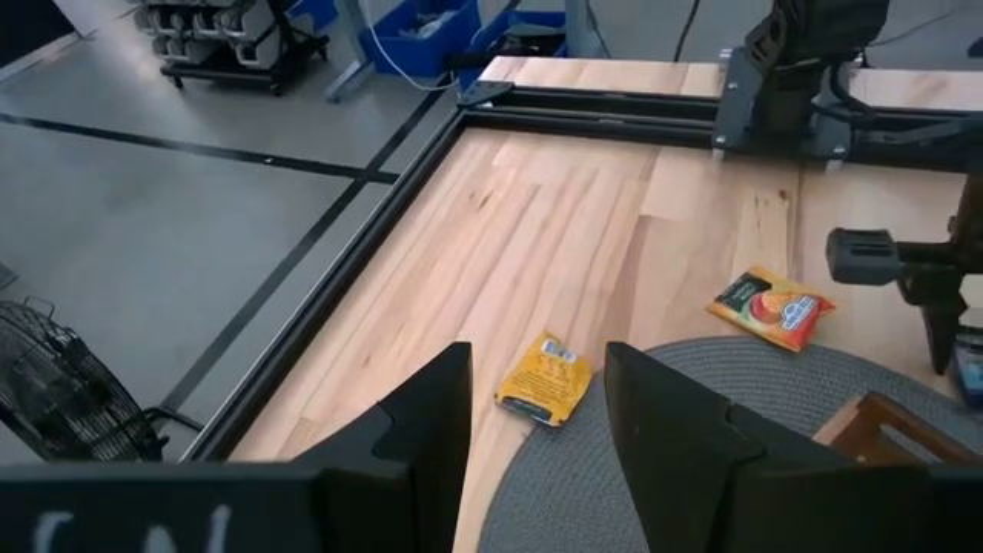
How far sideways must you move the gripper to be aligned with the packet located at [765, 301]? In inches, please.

My estimate is 8.1in right.

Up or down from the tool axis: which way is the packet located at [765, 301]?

The gripper should go down.

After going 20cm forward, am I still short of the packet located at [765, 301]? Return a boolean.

true

